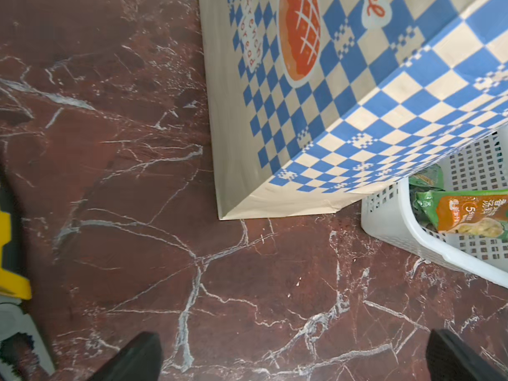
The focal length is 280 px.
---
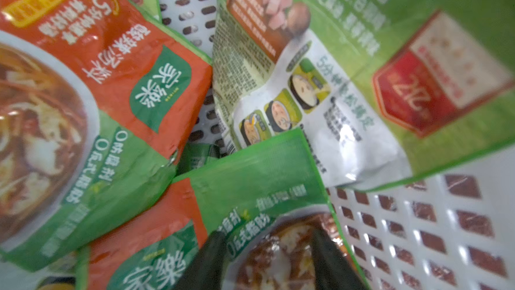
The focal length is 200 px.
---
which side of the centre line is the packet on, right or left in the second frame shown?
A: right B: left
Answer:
B
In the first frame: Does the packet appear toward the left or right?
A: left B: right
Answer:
B
